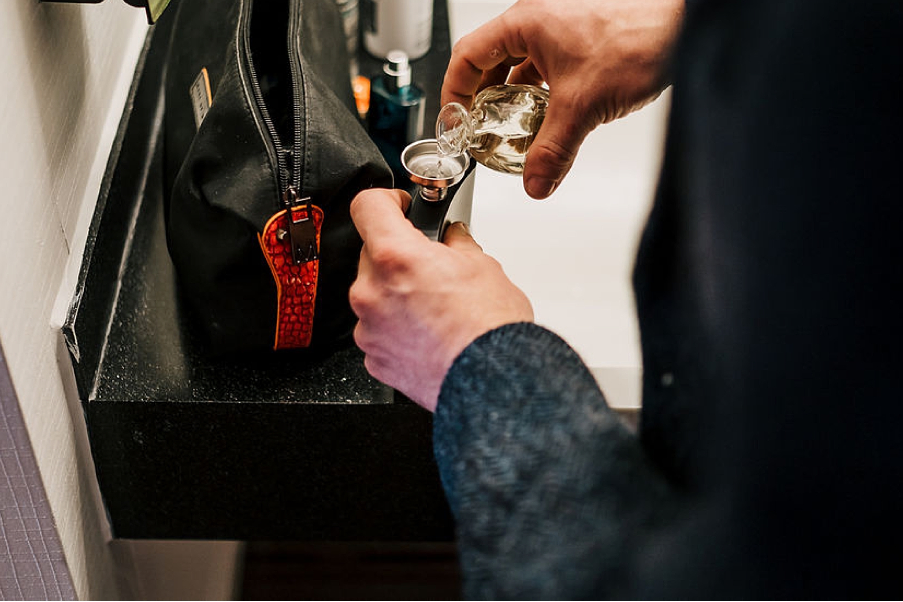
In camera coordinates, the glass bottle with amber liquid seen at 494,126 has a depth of 780 mm.
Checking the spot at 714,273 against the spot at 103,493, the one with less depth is the spot at 714,273.
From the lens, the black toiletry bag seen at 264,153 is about 695 mm away.
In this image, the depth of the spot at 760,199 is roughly 463 mm.
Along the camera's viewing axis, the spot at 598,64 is 721 mm out.
